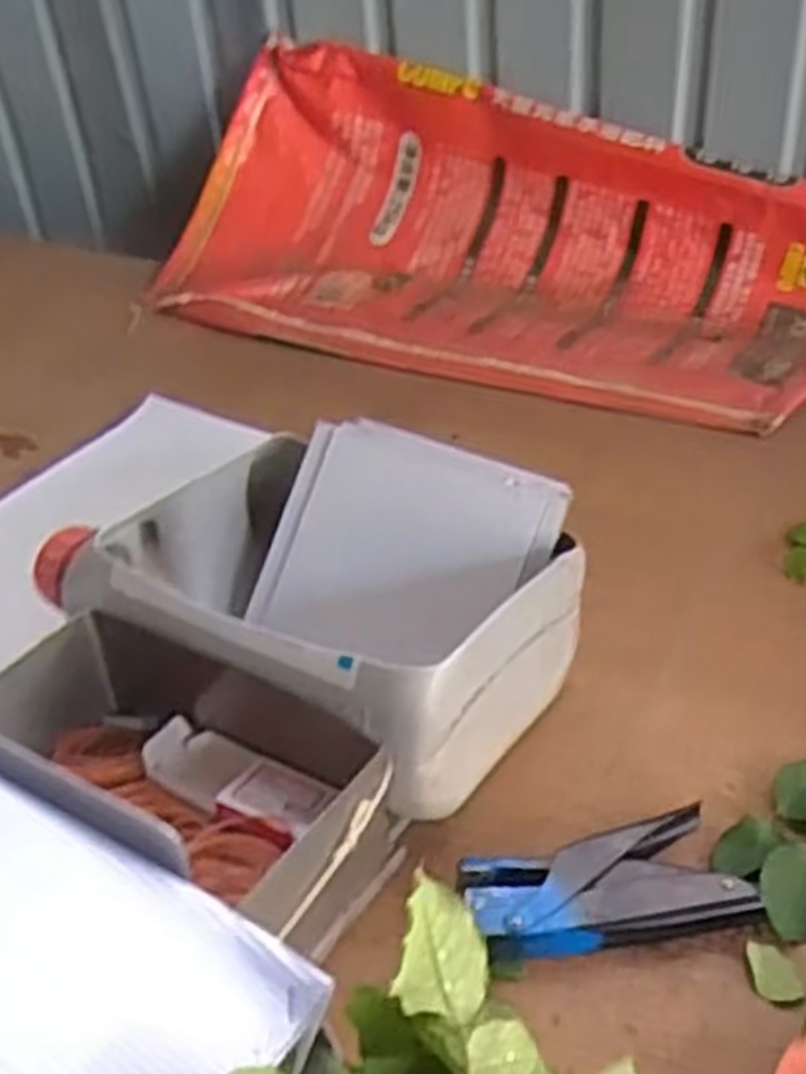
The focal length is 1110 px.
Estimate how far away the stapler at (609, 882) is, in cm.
58.3
